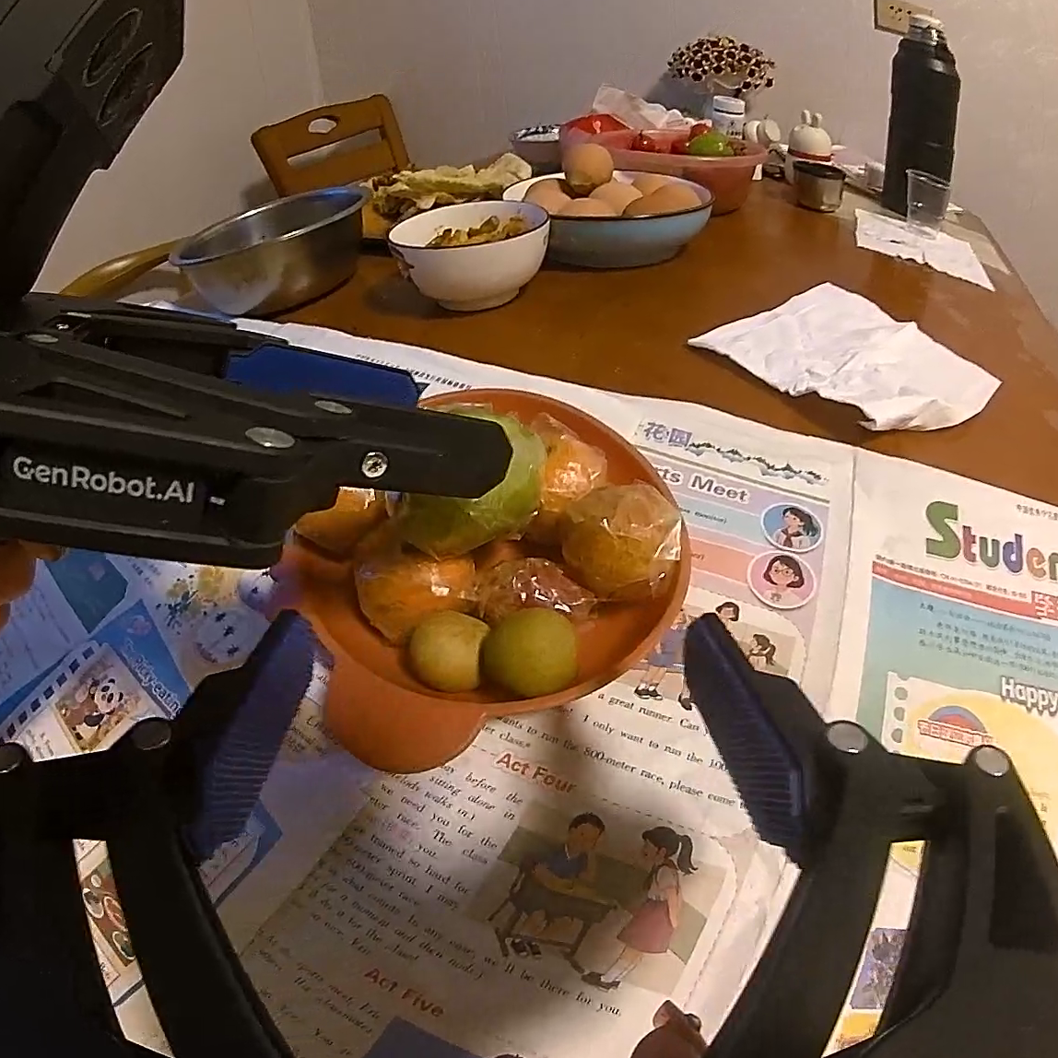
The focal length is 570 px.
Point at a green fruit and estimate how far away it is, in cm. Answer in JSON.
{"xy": [532, 646], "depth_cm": 14.6}
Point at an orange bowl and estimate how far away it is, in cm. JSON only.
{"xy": [389, 721], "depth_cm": 14.2}
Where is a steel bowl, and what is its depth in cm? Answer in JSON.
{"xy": [281, 255], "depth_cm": 38.2}
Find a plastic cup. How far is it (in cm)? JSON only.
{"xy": [926, 193], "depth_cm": 46.6}
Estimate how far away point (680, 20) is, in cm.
78.2
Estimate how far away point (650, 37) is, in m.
0.833
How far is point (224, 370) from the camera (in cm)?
14.7
